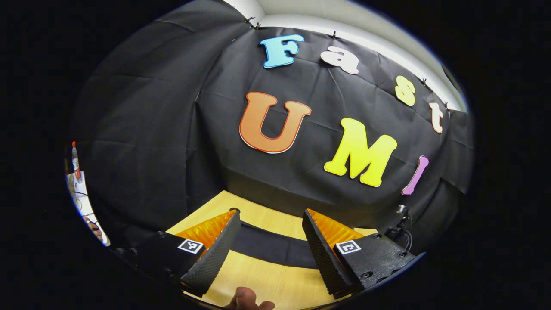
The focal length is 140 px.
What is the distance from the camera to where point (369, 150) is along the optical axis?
54.7cm

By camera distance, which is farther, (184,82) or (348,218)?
(348,218)

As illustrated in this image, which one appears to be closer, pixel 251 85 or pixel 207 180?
pixel 251 85

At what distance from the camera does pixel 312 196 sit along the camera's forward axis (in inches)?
24.82

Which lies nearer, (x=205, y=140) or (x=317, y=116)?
(x=317, y=116)

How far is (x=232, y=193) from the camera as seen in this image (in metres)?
0.777

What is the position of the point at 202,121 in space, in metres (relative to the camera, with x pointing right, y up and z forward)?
(-0.378, 0.219, 0.645)

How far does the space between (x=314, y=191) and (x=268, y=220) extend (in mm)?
281

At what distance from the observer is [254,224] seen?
22.39 inches

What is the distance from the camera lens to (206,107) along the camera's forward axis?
62.8 centimetres

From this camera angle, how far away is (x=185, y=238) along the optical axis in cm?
6.6

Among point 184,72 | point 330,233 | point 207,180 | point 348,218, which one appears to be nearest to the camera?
point 330,233

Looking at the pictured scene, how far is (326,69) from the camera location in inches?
20.97

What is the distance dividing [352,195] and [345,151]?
255mm

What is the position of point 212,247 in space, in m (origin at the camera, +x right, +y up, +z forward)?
(-0.043, -0.072, 0.070)

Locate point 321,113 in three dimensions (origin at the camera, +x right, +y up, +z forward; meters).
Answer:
(0.218, 0.231, 0.577)

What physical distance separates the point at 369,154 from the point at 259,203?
2.165ft

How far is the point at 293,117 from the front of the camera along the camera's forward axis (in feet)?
1.956

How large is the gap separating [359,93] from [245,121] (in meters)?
0.603

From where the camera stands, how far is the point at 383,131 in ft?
1.695

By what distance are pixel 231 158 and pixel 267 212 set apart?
1.261 feet

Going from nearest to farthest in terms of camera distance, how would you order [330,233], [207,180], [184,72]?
[330,233], [184,72], [207,180]

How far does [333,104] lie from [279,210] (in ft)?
2.255
